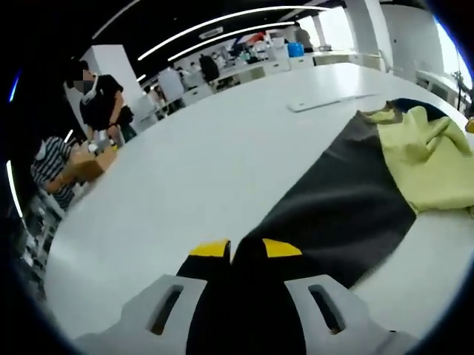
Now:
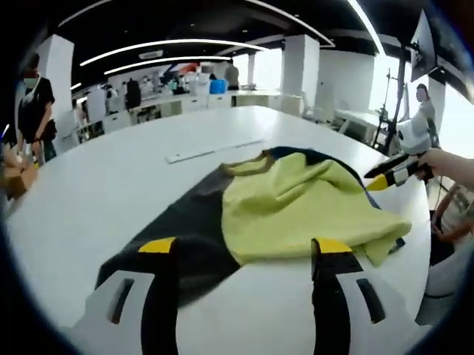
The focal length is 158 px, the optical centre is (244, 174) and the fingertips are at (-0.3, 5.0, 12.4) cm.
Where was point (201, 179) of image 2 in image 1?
[344, 126]
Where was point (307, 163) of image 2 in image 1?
[428, 118]
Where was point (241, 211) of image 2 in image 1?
[405, 157]
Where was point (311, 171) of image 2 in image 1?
[437, 125]
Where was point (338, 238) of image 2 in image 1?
out of view
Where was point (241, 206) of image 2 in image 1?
[405, 151]
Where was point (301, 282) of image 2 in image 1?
out of view
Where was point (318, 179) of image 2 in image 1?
[443, 135]
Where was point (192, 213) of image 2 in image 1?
[352, 160]
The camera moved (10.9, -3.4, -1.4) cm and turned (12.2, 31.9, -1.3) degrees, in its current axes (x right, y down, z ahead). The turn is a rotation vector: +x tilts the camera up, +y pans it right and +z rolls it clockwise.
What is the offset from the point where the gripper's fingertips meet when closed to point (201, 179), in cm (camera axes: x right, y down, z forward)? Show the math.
In image 1: (344, 126)
Lens distortion: too large to triangulate
Depth ≈ 30.2 cm
Right of the camera ≈ -8.5 cm
Down from the camera ≈ 0.9 cm
Offset = (right, down, depth) − fingertips = (-8.5, 0.9, 30.2) − (-0.3, 5.0, 12.4) = (-8.2, -4.1, 17.8) cm
Would the fingertips close on that exact spot? no
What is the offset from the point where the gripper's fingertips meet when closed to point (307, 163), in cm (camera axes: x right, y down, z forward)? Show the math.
In image 1: (428, 118)
Lens distortion: too large to triangulate
Depth ≈ 32.7 cm
Right of the camera ≈ 14.0 cm
Down from the camera ≈ -2.6 cm
Offset = (right, down, depth) − fingertips = (14.0, -2.6, 32.7) − (-0.3, 5.0, 12.4) = (14.3, -7.6, 20.3) cm
Would the fingertips close on that exact spot? no
